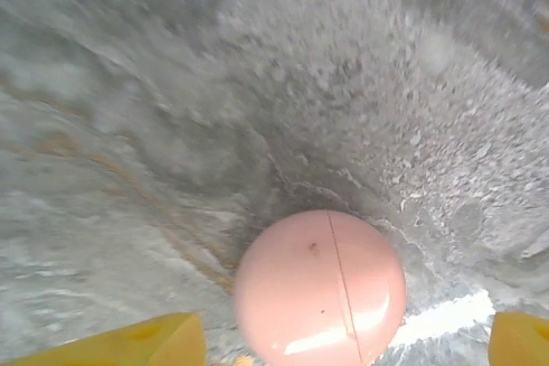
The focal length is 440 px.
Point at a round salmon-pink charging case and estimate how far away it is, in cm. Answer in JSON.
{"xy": [320, 285], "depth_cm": 11.3}
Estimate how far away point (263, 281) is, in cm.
11.6
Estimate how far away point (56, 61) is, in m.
0.123
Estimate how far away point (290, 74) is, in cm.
13.1
